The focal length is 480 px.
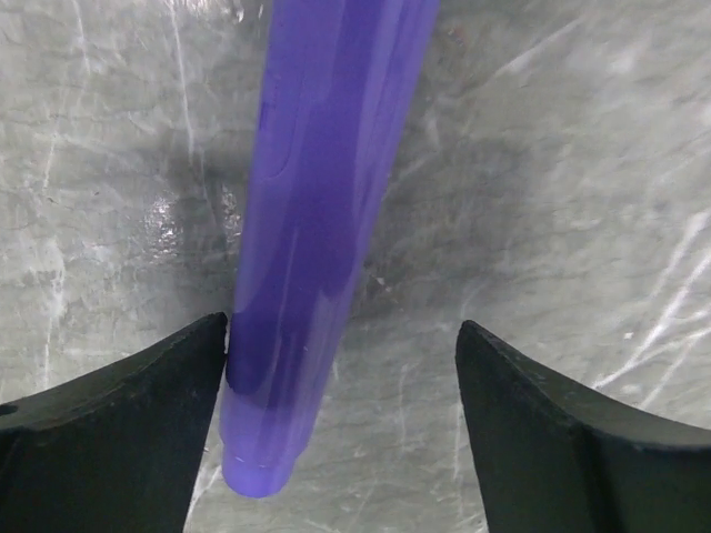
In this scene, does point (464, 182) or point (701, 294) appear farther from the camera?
point (701, 294)

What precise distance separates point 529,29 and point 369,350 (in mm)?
112

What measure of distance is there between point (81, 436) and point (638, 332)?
186 mm

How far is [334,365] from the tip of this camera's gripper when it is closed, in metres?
0.030

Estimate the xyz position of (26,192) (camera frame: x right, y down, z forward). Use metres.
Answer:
(-0.092, -0.021, 0.133)

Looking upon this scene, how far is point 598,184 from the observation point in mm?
152

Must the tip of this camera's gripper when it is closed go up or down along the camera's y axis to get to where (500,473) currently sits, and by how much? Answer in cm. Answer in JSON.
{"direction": "down", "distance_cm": 2.6}

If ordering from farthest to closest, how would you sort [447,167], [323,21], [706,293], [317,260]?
[706,293]
[447,167]
[317,260]
[323,21]

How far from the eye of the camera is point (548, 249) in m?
0.161

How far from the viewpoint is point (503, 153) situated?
0.470ft

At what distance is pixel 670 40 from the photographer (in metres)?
0.134

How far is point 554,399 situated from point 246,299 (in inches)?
3.09

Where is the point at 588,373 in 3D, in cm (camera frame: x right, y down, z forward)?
(9.3, 4.3, 18.9)

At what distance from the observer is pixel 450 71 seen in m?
0.131

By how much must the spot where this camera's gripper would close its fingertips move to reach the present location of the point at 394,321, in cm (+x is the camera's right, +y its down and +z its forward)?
(1.8, 0.1, 1.8)

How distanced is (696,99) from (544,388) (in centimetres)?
11.2

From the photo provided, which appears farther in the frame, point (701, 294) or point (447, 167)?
point (701, 294)

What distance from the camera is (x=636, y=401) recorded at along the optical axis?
0.200m

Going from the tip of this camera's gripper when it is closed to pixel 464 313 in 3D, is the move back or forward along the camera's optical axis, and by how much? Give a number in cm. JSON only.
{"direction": "forward", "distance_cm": 2.0}

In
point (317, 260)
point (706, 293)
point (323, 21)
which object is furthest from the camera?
point (706, 293)

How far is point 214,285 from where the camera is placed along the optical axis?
0.153m

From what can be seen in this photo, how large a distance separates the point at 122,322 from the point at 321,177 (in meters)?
0.092

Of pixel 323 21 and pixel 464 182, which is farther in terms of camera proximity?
pixel 464 182

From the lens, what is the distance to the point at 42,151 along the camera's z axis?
0.129 meters

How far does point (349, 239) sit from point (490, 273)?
0.066 m

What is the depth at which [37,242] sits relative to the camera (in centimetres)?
14.0

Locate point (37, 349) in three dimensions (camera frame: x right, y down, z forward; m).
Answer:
(-0.104, 0.027, 0.156)
